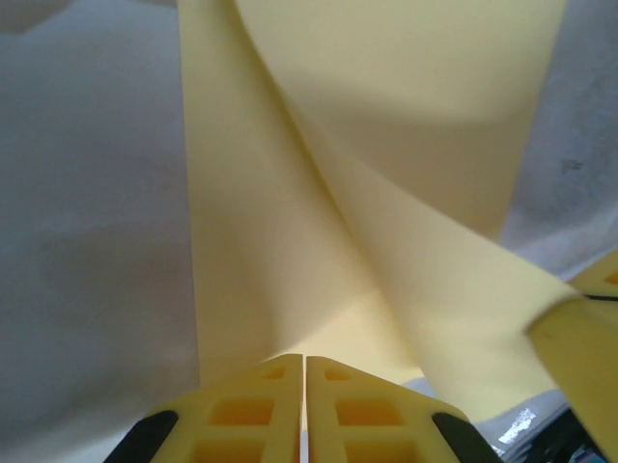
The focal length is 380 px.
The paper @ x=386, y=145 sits 4 inches from the camera.
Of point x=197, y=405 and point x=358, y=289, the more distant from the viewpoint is point x=358, y=289.
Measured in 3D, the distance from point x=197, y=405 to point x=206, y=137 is 2 inches.
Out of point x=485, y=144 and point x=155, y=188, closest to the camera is point x=155, y=188.
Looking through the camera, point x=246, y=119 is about 3 inches away.
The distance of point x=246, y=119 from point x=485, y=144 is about 3 inches.
